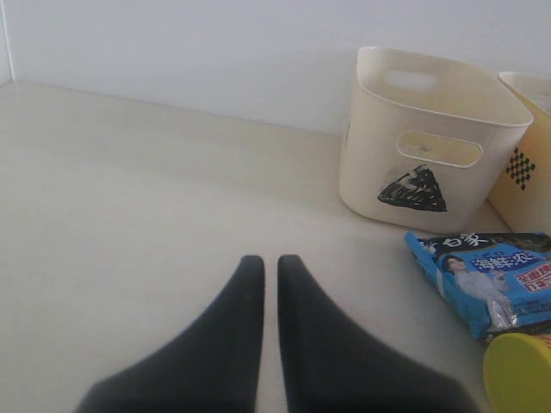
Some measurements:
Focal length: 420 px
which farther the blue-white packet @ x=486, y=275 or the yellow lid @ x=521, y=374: the blue-white packet
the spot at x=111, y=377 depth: 28 centimeters
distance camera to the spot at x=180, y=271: 37 centimeters
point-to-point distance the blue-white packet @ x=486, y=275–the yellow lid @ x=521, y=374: 11 centimeters
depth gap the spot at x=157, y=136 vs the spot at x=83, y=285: 25 centimeters
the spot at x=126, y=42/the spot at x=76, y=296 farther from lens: the spot at x=126, y=42
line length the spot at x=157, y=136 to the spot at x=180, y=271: 28 centimeters
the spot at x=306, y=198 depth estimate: 50 centimeters
